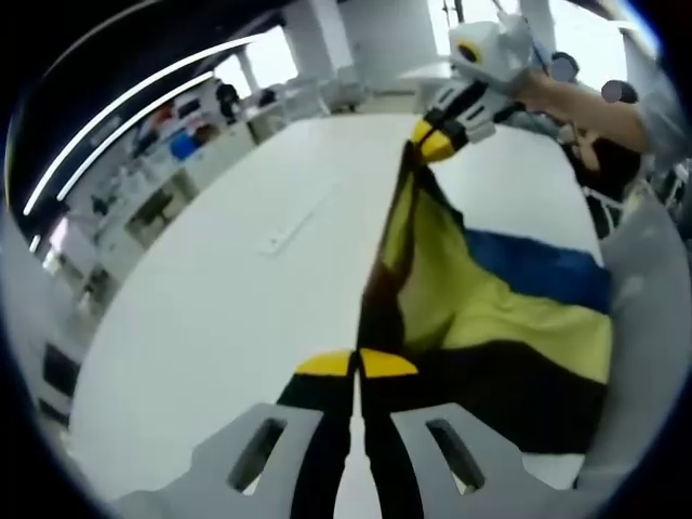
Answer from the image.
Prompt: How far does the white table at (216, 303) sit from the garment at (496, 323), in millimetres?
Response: Roughly 434 mm.

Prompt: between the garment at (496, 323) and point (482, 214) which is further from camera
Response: Point (482, 214).

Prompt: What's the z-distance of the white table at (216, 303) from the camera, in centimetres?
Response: Roughly 35 cm.

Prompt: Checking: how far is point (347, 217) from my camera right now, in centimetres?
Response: Roughly 42 cm.

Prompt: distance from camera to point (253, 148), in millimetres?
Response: Roughly 2074 mm.

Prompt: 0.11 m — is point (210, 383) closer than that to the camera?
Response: No.

